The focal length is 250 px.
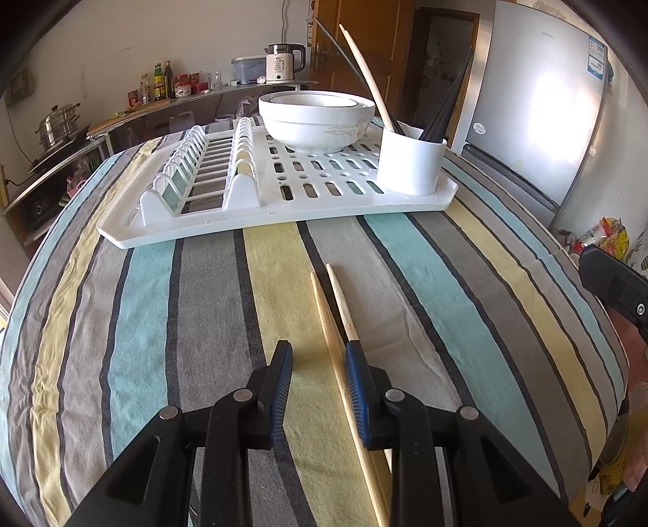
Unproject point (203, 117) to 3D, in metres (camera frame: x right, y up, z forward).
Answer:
(-0.732, 1.034, 1.166)

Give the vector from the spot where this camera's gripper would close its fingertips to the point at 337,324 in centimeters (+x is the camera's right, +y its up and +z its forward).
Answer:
(1.0, 1.1, 1.3)

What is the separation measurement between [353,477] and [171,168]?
0.30 meters

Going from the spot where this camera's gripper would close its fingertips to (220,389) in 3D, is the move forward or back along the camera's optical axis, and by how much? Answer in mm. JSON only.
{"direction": "back", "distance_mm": 18}

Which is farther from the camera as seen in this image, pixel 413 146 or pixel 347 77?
pixel 347 77

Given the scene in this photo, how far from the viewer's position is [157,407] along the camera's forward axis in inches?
3.93

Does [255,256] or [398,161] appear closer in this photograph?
[255,256]

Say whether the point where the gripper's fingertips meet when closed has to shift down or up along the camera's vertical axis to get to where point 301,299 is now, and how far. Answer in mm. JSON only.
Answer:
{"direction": "up", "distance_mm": 25}

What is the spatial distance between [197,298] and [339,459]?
0.413ft

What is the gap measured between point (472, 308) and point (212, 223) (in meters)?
0.20

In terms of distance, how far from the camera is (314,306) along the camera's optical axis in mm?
151

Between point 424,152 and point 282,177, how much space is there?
0.15m

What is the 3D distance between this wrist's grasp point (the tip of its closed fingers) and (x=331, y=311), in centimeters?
2.7

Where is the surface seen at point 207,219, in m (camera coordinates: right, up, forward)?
(-0.091, 0.051, 0.180)

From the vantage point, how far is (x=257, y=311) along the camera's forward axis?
14.5 centimetres

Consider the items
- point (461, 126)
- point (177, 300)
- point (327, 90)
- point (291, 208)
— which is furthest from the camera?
point (461, 126)

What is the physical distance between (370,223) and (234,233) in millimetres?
116

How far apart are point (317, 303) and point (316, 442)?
0.08 meters

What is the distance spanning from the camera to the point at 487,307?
160 millimetres

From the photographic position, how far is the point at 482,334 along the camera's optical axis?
0.14 metres

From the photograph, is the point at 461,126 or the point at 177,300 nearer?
the point at 177,300

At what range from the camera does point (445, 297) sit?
0.16m

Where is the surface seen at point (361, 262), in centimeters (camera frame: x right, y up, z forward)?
(2.9, 1.5, 17.7)

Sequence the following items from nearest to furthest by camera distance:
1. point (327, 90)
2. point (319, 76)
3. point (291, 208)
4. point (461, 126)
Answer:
point (291, 208) → point (319, 76) → point (327, 90) → point (461, 126)

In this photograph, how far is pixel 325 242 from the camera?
18.9cm

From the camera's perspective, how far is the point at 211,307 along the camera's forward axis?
0.14 metres

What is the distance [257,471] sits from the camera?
0.289 feet
